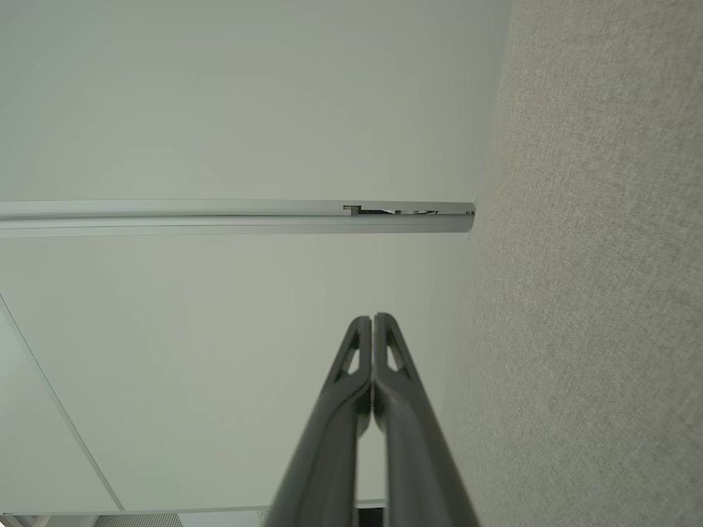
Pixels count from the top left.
Prompt: Estimate depth: the surface at x=449, y=36.
Response: The camera is 624 mm from the surface at x=449, y=36.

Prompt: whats closer to the camera the surface at x=474, y=327 or the surface at x=379, y=116
Response: It's the surface at x=474, y=327.

Prompt: What distance separates the surface at x=554, y=503 from the camera?
Response: It's about 206 mm away.

